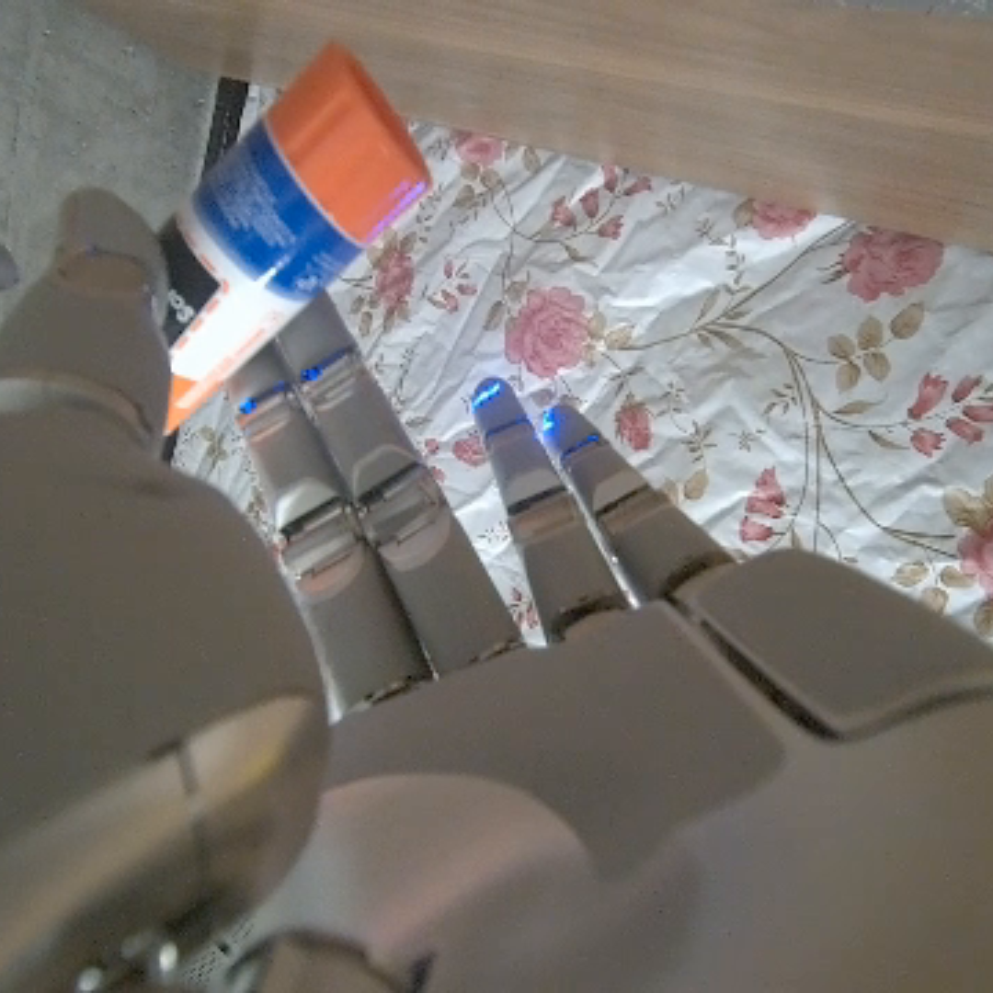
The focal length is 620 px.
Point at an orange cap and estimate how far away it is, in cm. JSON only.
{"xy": [337, 128], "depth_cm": 9.9}
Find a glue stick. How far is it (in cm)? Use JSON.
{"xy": [318, 177], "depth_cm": 10.2}
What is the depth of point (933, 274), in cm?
43.7
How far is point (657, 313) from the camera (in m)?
0.536
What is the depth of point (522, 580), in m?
0.611
